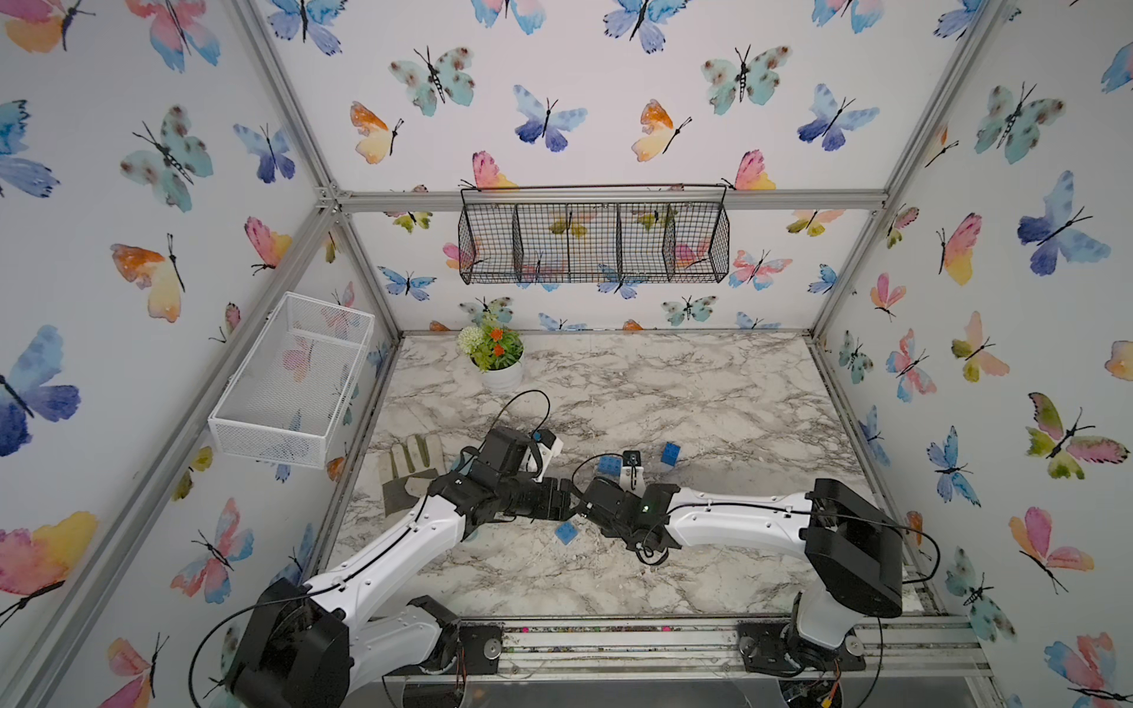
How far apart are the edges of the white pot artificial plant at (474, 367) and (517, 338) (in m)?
0.12
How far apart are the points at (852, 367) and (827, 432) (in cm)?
21.1
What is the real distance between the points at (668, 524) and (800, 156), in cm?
77.9
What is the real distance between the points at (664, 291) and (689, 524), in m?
0.75
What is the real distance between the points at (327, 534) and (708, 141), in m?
1.12
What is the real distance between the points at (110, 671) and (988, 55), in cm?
152.3
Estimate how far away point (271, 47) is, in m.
0.75
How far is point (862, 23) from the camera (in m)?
0.74
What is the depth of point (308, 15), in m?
0.73
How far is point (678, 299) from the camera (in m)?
1.19
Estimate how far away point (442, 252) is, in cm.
106.9
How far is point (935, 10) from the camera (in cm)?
72.5
